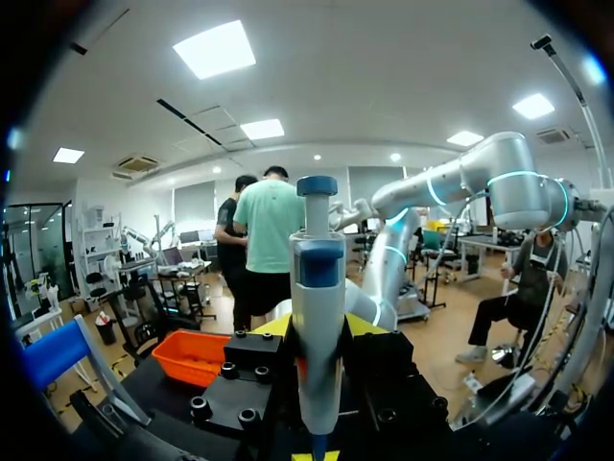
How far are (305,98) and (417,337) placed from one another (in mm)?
2904

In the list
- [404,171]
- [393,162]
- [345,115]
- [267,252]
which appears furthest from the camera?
[404,171]

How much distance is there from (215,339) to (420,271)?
152.04 inches

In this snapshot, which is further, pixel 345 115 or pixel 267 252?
pixel 345 115

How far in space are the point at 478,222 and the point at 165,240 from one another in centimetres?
690.5

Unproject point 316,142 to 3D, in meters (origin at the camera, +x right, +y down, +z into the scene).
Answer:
(-0.019, -1.810, 3.469)

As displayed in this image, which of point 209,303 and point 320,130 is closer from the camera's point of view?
point 209,303

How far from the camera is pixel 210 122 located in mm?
2179

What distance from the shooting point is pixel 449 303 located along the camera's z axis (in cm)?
217.5

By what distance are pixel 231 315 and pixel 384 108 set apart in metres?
3.449

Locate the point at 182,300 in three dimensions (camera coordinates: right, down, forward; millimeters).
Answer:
(-1721, 763, 2120)

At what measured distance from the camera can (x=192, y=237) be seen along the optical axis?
16.527 feet

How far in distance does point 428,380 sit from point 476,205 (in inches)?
159.12

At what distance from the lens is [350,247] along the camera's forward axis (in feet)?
15.787

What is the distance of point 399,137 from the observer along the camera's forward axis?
10.740 feet

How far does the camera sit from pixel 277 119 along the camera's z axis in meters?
2.475

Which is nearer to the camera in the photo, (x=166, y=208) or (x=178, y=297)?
(x=178, y=297)

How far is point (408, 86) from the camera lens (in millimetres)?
1659

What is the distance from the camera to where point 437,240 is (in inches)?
85.77

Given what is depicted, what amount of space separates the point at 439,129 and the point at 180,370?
4050 mm

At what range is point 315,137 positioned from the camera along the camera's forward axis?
335.5 cm

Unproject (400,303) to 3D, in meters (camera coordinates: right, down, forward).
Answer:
(0.864, 0.648, 1.923)

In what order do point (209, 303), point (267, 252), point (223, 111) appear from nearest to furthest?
1. point (267, 252)
2. point (223, 111)
3. point (209, 303)
